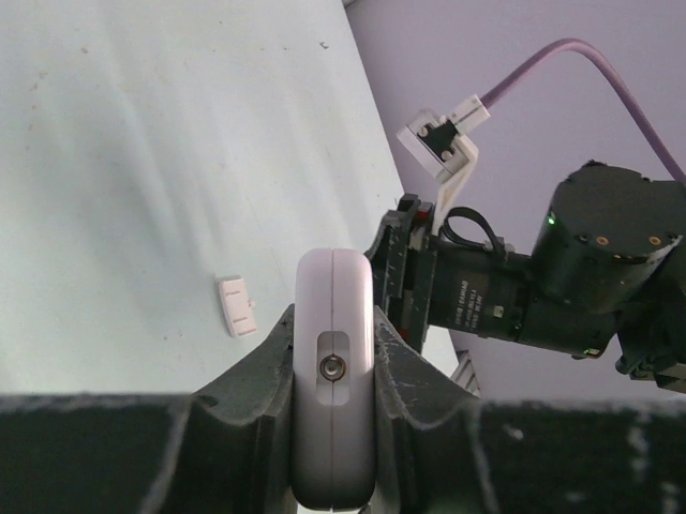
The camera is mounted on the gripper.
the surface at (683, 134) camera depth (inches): 27.3
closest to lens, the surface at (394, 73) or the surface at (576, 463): surface at (576, 463)
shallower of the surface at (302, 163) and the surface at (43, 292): surface at (43, 292)
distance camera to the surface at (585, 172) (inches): 8.8
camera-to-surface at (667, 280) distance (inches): 9.2
